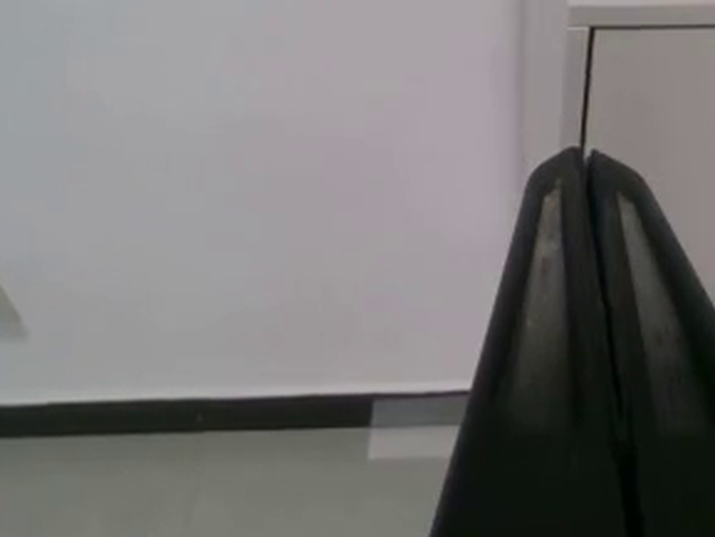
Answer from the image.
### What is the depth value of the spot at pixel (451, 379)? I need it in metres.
About 0.865 m.

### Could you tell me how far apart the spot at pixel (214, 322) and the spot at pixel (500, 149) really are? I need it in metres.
I'd say 0.344 m.

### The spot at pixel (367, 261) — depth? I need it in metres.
Roughly 0.740 m from the viewpoint.

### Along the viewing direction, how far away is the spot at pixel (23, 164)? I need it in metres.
0.692 m, roughly.

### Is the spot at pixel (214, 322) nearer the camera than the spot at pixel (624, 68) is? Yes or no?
no

